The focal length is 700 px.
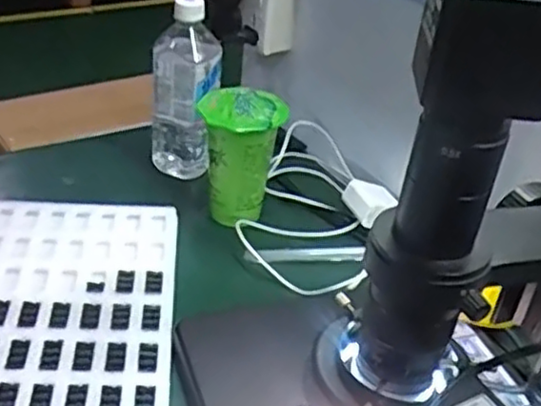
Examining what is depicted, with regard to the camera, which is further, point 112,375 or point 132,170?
point 132,170

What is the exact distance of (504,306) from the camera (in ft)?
1.454

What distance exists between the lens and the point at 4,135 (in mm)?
1096

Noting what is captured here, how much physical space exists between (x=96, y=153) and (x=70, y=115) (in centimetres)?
40.5

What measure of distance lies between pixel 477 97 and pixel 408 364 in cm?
14.7

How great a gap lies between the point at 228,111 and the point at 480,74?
1.355 ft

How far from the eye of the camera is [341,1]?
80.3cm

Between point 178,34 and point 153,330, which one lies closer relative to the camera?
point 153,330

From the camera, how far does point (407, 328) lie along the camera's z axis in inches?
13.86

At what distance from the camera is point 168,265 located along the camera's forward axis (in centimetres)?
66.3

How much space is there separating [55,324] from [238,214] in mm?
228

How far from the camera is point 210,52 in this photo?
2.474 ft

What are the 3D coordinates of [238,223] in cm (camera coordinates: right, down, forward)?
(-3.3, 2.1, 71.5)

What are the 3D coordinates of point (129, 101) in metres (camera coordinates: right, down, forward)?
(-0.255, -0.183, 1.256)

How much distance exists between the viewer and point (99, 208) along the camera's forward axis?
71.3 centimetres

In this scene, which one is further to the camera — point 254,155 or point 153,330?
point 254,155

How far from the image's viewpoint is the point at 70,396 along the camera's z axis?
1.681 feet

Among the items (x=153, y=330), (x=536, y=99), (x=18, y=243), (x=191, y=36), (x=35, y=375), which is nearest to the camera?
(x=536, y=99)

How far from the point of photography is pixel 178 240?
27.66 inches

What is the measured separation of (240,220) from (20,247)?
0.725ft

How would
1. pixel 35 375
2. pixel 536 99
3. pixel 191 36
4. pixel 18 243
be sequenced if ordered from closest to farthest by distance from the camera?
pixel 536 99 → pixel 35 375 → pixel 18 243 → pixel 191 36

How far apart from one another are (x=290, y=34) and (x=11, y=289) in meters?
0.444

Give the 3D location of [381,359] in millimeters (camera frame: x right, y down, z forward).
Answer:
(58, 82, 369)
